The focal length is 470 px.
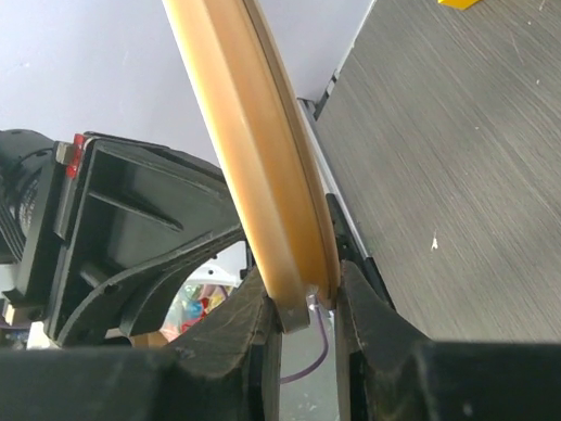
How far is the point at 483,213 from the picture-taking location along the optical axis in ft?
1.42

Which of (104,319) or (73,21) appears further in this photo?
(73,21)

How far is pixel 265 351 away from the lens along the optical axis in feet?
0.25

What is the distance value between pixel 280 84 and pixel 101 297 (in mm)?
164

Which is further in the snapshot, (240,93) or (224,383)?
(240,93)

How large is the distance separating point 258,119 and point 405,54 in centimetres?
51.9

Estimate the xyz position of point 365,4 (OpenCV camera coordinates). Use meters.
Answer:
(0.126, -0.304, 0.683)

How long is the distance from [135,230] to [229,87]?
5.74 inches

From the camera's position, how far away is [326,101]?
76.7cm

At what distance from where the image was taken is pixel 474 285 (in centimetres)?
43.8

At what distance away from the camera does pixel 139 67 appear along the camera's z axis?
711 mm

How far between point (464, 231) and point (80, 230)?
1.181 ft

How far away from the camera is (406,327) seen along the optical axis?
0.09 meters

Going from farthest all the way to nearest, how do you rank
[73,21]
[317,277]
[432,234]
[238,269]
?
[73,21]
[238,269]
[432,234]
[317,277]

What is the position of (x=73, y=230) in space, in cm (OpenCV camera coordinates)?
(-9.4, 0.9, 22.3)

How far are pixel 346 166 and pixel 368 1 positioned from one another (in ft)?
0.80

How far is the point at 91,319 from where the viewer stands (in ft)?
0.75

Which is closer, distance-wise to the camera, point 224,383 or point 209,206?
point 224,383

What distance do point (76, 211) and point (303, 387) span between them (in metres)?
0.57

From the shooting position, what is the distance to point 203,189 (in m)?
0.20

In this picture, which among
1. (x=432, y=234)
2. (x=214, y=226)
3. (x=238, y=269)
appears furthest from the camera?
(x=238, y=269)

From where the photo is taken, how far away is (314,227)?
0.336 feet

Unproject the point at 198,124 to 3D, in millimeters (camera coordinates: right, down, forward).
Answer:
(-138, -147, 814)
